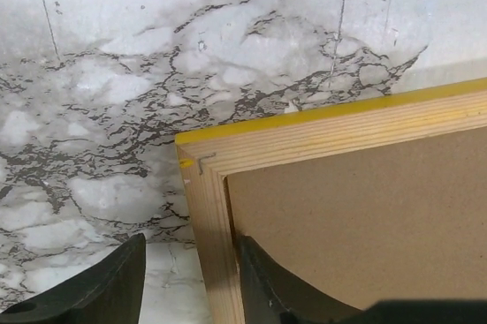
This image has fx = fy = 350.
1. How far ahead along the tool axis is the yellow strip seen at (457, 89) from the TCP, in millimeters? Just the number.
43
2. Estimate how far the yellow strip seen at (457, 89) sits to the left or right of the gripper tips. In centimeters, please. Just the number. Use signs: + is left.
-10.9
